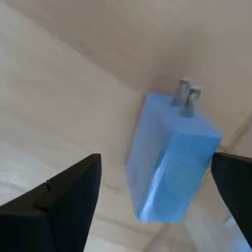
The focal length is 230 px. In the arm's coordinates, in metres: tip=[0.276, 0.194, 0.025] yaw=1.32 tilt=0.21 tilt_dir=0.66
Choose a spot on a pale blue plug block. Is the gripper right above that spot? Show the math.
Pale blue plug block: pixel (171, 164)
Going straight down, the gripper lands at: (160, 163)
Error right in the picture ≈ 0.003 m
Error up in the picture ≈ 0.004 m
Picture right, in the arm's axes = (cos(yaw), sin(yaw)) = (cos(1.32), sin(1.32)) = (0.248, 0.969)
Picture up, in the arm's axes = (-sin(yaw), cos(yaw)) = (-0.969, 0.248)
Move = error right × picture right + error up × picture up = 0.003 × (0.248, 0.969) + 0.004 × (-0.969, 0.248) = (-0.003, 0.004) m
Target = tip + move = (0.276, 0.194) + (-0.003, 0.004) = (0.273, 0.198) m
Length of the move = √((-0.003)² + 0.004²) = 0.005 m
Lined up (within 0.02 m)? 0.005 < 0.02, so yes
